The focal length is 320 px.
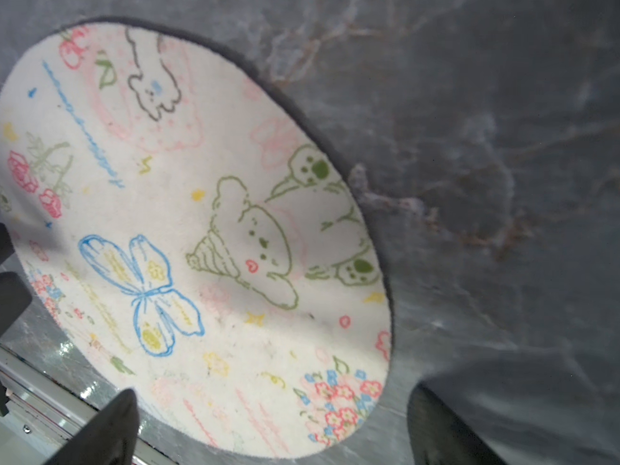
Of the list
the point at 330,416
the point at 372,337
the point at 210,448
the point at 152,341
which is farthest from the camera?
the point at 210,448

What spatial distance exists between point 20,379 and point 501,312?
33.8 centimetres

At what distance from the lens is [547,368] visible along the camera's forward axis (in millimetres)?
83

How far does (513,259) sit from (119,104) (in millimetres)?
109

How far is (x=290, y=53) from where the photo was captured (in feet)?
0.229

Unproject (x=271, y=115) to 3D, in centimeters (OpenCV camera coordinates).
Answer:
(-1.0, -2.6, 7.7)

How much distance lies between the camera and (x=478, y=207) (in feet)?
0.239

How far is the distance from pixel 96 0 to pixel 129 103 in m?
0.024

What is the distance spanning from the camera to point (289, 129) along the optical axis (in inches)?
3.03

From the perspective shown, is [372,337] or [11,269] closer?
[372,337]

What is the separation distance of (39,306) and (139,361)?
0.073 metres

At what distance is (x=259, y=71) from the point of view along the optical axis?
0.241 ft

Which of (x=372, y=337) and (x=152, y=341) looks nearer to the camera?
(x=372, y=337)

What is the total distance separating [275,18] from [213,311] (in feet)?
0.285

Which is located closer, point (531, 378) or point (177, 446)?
point (531, 378)

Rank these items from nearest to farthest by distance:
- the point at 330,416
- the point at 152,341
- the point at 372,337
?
the point at 372,337, the point at 330,416, the point at 152,341

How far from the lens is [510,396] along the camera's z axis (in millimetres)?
90

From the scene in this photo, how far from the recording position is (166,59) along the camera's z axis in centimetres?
7.8

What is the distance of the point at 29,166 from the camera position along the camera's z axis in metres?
0.112

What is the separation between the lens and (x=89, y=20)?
80 millimetres

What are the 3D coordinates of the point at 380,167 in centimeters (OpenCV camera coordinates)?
(1.5, -1.4, 7.5)

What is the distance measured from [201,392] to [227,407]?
0.013 metres

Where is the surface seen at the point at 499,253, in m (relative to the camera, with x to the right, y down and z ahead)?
(0.041, 0.004, 0.076)
